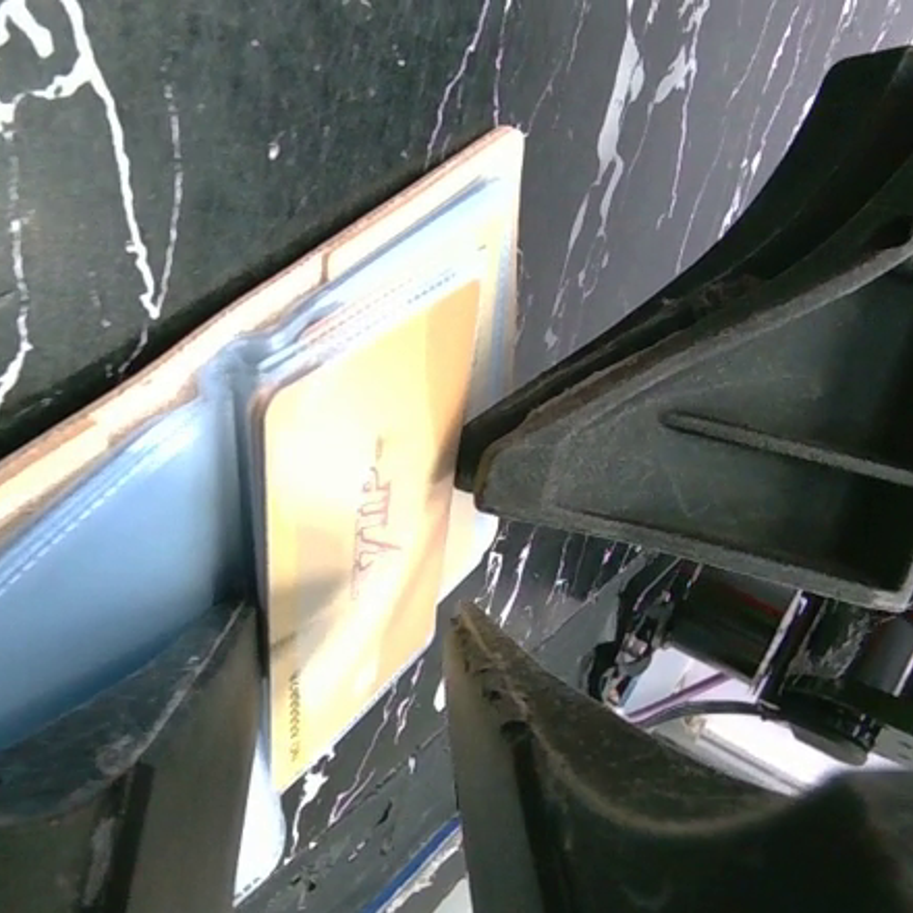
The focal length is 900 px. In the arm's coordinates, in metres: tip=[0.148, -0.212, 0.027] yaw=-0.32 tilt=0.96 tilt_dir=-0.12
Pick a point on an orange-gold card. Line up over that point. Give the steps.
Orange-gold card: pixel (360, 426)
Going straight down, the gripper lands at: (319, 599)
Error right in the image ≈ 0.013 m
Error up in the image ≈ 0.027 m
Image right, in the arm's axes = (cos(yaw), sin(yaw)) = (cos(-0.32), sin(-0.32)) = (0.949, -0.315)
Image up, in the arm's axes = (-sin(yaw), cos(yaw)) = (0.315, 0.949)
Move = error right · image right + error up · image up = 0.013 · (0.949, -0.315) + 0.027 · (0.315, 0.949) = (0.021, 0.022) m
Target = tip + move = (0.148, -0.212) + (0.021, 0.022) = (0.169, -0.190) m
Length of the move = √(0.021² + 0.022²) = 0.030 m
Lined up before the move (within 0.02 m)? 0.030 ≥ 0.02, so no
